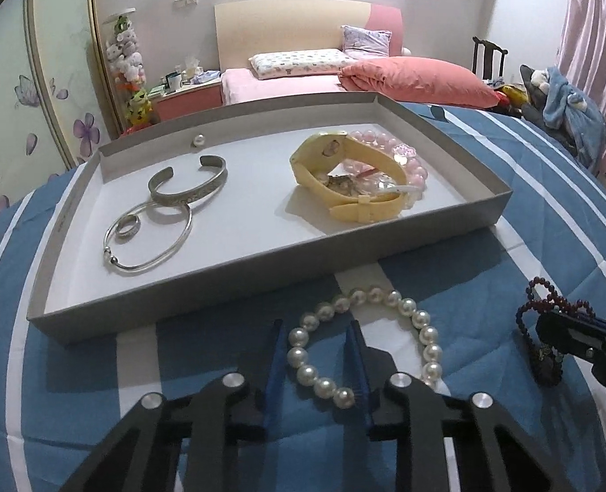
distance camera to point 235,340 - 12.3 centimetres
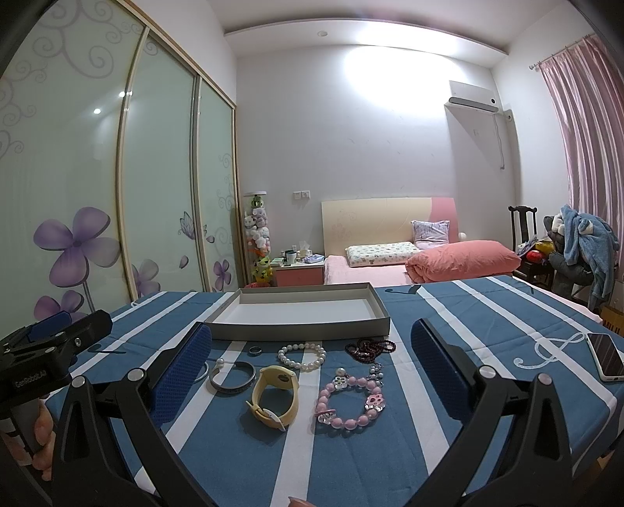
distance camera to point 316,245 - 247.5 centimetres
